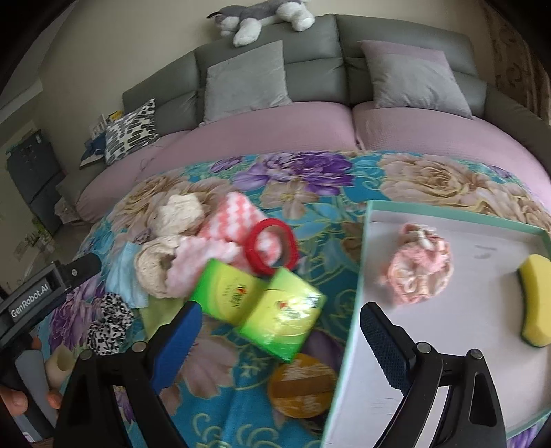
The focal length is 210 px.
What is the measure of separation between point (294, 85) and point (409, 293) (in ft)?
3.02

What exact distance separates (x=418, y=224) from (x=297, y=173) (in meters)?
0.21

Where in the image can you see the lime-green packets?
[262,310]

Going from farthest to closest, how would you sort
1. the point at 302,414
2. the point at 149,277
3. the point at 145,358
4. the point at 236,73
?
the point at 236,73 → the point at 149,277 → the point at 302,414 → the point at 145,358

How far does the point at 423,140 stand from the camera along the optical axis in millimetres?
361

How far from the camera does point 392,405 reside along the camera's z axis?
0.11 metres

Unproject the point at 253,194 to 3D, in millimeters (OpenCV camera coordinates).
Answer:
(-39, -75, 315)

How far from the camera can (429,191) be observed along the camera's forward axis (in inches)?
9.42

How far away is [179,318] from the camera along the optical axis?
0.289 ft

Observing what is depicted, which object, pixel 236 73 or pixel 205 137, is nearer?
pixel 205 137

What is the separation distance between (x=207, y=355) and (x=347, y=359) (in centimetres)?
12.4

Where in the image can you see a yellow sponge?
[537, 296]

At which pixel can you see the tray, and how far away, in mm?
[455,215], 174 mm

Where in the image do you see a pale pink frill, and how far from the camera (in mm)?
(418,265), 140 mm

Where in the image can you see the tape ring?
(272, 246)

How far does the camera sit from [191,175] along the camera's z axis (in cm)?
41.7

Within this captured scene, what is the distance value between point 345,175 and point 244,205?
0.550 ft

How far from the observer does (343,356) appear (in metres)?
0.15

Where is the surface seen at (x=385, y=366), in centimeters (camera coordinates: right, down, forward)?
(4.6, 5.3, 7.3)

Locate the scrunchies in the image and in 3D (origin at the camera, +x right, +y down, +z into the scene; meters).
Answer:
[110,322], at (-0.185, 0.087, 0.166)

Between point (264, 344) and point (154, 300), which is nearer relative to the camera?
point (264, 344)

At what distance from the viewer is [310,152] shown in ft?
1.25

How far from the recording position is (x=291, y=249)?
0.21 m
